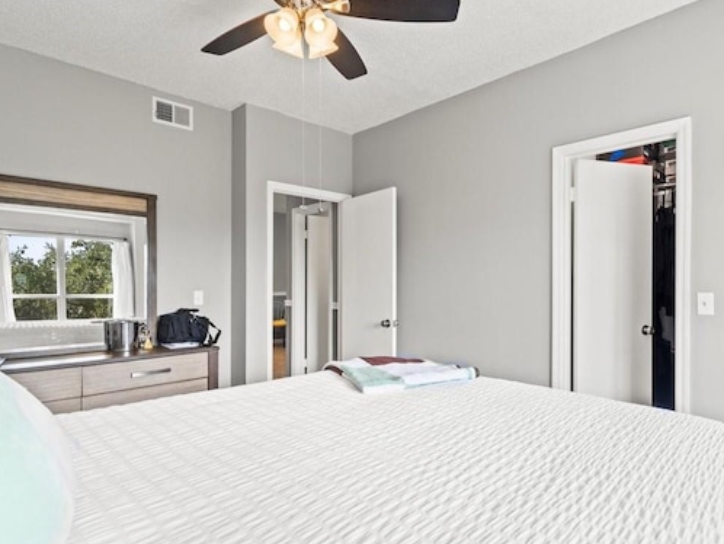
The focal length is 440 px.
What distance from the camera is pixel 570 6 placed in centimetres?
220

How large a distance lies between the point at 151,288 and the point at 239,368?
34.1 inches

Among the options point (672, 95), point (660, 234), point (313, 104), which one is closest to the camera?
point (672, 95)

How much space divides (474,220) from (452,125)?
751mm

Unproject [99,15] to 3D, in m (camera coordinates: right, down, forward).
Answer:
(-1.35, -1.33, 2.49)

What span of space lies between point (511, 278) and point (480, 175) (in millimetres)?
783

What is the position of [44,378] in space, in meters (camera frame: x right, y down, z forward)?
(-1.70, 0.59, 2.49)

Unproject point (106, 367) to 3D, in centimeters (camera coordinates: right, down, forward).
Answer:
(-150, 57, 269)

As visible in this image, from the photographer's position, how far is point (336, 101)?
346cm

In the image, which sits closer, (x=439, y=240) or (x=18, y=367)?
(x=18, y=367)

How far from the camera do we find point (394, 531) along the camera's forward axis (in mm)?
731

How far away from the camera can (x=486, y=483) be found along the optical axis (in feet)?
2.95

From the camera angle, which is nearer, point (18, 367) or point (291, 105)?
point (18, 367)

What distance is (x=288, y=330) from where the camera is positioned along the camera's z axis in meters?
4.76

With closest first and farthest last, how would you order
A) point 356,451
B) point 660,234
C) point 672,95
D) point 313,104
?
point 356,451 < point 672,95 < point 660,234 < point 313,104

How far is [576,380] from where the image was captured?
257cm

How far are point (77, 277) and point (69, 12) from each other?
1.54m

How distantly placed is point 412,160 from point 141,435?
2910 mm

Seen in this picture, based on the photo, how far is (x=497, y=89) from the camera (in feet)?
9.85

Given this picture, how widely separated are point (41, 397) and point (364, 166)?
9.49 feet

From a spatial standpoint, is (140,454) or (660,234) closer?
(140,454)

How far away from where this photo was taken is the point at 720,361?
1.96 m

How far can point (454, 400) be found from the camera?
5.17 feet
